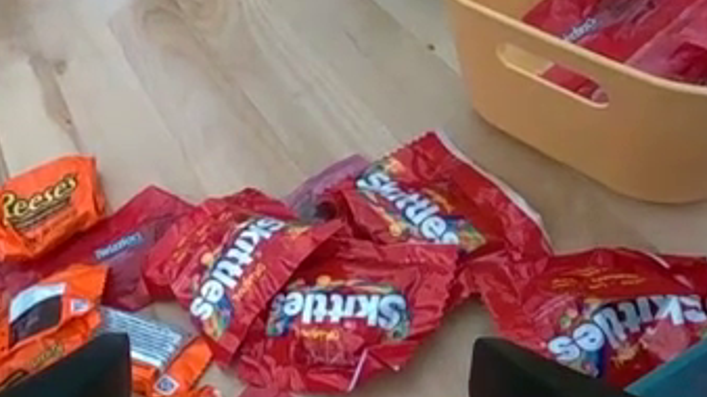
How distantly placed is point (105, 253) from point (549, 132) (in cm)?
20.5

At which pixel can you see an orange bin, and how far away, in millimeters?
(613, 109), 256 millimeters

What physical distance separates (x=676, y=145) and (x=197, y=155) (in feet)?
0.711

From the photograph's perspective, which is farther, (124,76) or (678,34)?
(124,76)

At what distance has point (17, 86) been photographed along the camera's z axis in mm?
420

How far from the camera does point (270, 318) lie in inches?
10.69

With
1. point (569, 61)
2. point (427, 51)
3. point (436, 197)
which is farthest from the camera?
point (427, 51)

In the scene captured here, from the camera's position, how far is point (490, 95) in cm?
30.7

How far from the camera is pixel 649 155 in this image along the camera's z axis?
0.266 metres

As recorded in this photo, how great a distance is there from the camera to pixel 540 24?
0.360 meters

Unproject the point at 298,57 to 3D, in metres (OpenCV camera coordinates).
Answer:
(-0.033, -0.079, 0.390)

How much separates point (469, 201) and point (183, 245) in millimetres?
126

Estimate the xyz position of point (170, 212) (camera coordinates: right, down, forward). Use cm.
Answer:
(-9.0, 0.7, 32.6)

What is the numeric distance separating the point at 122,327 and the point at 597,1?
277mm

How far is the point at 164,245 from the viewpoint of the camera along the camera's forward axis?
304 millimetres

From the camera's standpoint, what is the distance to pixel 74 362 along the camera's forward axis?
8.6 cm

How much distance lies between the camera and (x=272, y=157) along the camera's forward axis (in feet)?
1.138

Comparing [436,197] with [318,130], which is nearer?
[436,197]
